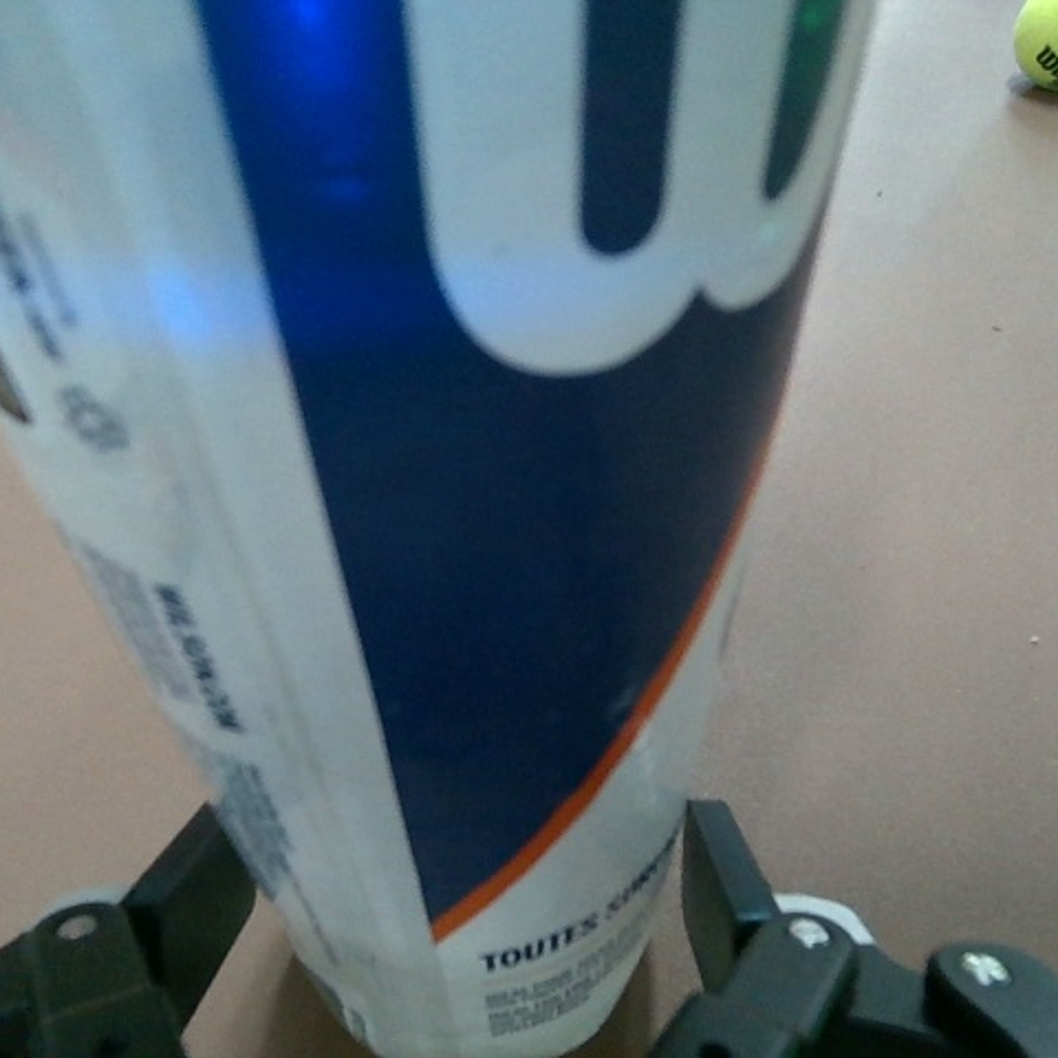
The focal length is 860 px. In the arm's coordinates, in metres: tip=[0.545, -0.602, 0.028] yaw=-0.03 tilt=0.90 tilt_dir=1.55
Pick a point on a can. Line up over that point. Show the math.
Can: pixel (371, 320)
Spot straight below the gripper: (478, 922)
Gap right in the picture ≈ 0.003 m
Gap up in the picture ≈ -0.023 m (measured in the arm's xy plane; from this camera angle, the point appears above the landing spot)
Picture right, in the arm's axes = (cos(yaw), sin(yaw)) = (cos(-0.03), sin(-0.03)) = (1.000, -0.030)
Picture up, in the arm's axes = (-sin(yaw), cos(yaw)) = (0.030, 1.000)
Move = gap right · picture right + gap up · picture up = 0.003 · (1.000, -0.030) + (-0.023) · (0.030, 1.000) = (0.002, -0.023) m
New position = tip + move = (0.545, -0.602) + (0.002, -0.023) = (0.547, -0.625) m
Length of the move = √(0.002² + (-0.023)²) = 0.023 m
Already lined up (within 0.02 m)? 0.023 ≥ 0.02, so no
